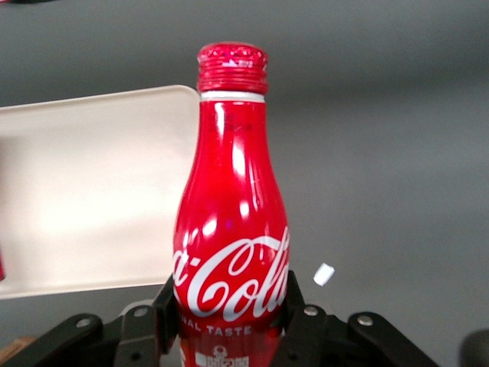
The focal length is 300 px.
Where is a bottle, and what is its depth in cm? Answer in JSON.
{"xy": [231, 228], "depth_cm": 10.4}
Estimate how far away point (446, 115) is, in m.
0.389
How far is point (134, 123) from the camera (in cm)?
40.3
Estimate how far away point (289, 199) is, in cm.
40.5
